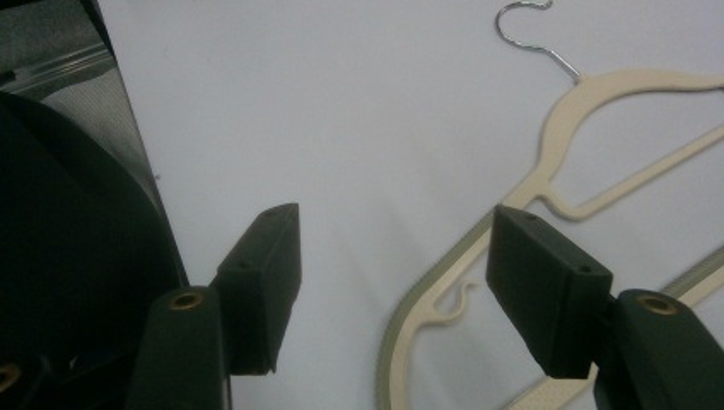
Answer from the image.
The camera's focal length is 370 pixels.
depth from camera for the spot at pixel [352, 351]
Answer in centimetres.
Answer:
16 cm.
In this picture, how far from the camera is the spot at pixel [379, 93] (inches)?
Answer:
9 in.
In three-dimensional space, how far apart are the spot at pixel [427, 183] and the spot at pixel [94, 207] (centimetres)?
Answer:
19 cm.
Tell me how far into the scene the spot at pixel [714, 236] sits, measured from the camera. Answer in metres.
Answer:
0.19 m.
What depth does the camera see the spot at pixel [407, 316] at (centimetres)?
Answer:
17 cm.
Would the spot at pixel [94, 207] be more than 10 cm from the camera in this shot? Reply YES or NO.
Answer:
YES.
